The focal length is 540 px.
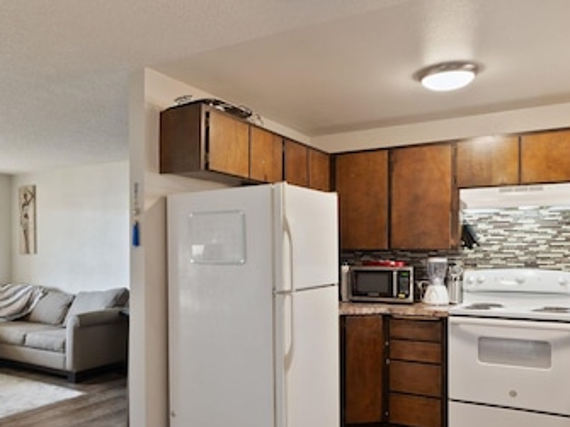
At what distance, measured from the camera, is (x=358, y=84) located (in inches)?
139

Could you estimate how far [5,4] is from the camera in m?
2.17

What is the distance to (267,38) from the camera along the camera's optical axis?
2724 mm

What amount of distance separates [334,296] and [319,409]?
26.0 inches

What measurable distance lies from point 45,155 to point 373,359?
3941 mm

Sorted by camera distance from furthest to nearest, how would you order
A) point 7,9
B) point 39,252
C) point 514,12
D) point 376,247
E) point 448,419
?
1. point 39,252
2. point 376,247
3. point 448,419
4. point 514,12
5. point 7,9

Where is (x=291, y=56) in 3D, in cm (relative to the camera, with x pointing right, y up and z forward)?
(2, 83, 301)

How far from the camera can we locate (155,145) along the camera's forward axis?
301 cm

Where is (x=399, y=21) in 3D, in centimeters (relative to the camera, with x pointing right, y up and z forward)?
(49, 85, 262)

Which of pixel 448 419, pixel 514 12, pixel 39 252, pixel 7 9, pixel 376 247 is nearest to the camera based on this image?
pixel 7 9

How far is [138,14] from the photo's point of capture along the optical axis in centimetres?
233

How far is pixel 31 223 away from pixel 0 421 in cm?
349

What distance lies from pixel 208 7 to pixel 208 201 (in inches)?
37.8

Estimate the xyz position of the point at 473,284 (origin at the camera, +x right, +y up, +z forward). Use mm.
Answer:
(1320, -523, 4101)

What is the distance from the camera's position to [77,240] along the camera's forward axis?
6.28m

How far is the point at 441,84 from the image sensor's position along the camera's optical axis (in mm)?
3288

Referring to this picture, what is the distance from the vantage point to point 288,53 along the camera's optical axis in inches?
116

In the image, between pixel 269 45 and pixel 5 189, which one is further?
pixel 5 189

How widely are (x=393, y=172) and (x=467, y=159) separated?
0.51 m

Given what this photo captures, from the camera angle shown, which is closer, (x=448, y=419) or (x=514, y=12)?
(x=514, y=12)

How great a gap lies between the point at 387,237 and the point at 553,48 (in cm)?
174

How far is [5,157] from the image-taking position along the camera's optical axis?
5593mm

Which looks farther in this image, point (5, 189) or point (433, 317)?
point (5, 189)
